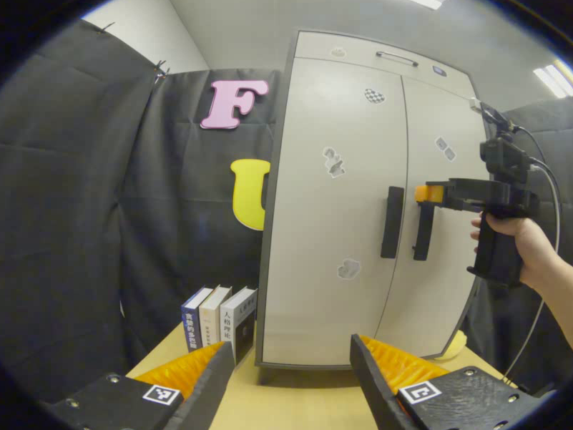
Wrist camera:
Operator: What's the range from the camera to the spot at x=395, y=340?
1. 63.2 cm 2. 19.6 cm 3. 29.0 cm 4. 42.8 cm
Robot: 4
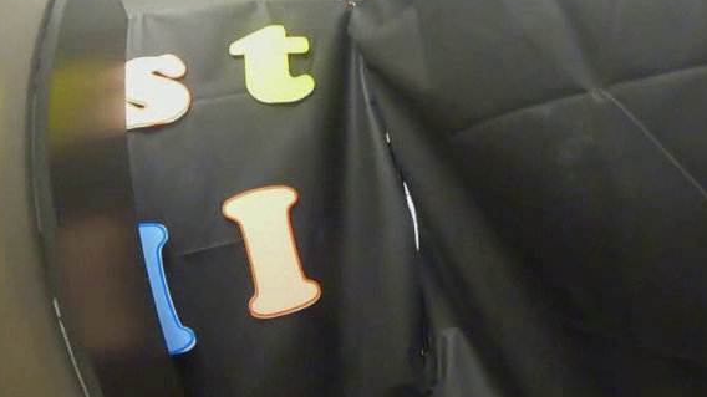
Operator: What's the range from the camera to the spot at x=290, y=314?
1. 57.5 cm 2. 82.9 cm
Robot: 2
